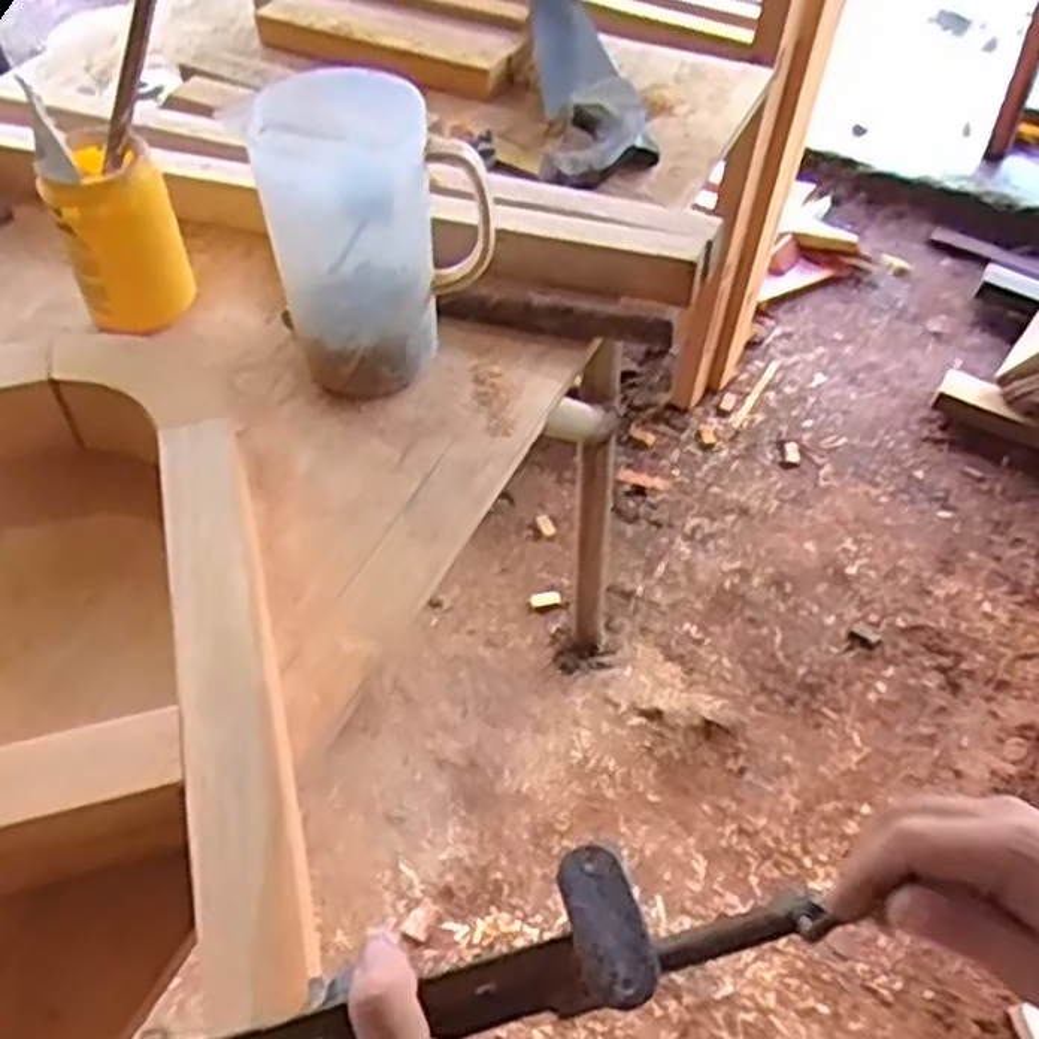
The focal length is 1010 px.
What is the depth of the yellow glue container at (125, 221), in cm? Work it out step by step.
Endpoints: (75, 133), (160, 331)
Real size ~ 18.0 cm
Size in pixels = sqrt((160 - 75)**2 + (331 - 133)**2) = 215 px
Distance = focal length * real size / size in pixels = 1010 * 18.0 / 215 = 84.6 cm
